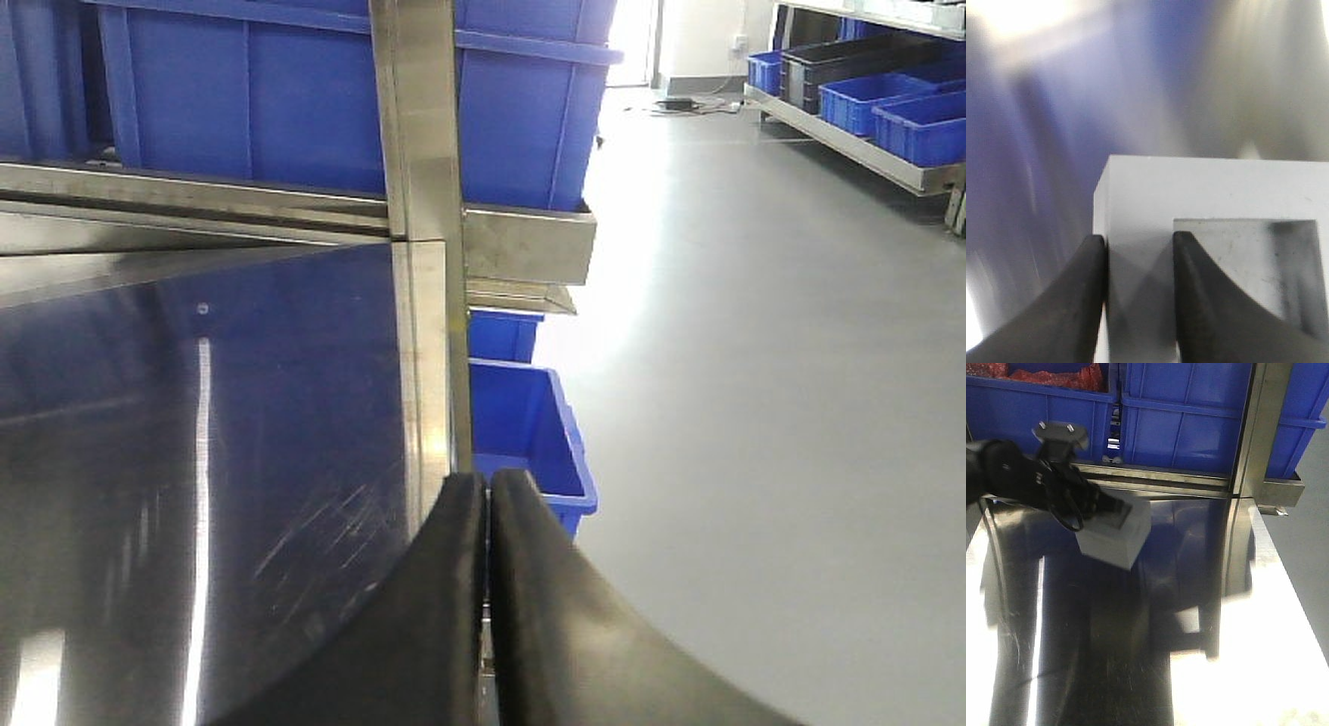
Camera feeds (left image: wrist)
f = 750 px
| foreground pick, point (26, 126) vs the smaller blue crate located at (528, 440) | point (26, 126) |
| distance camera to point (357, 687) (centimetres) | 6.4 |
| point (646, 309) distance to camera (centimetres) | 229.8 |
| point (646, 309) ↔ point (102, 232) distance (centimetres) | 184.2 |
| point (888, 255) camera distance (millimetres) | 2600 |
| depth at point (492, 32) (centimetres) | 65.5 |
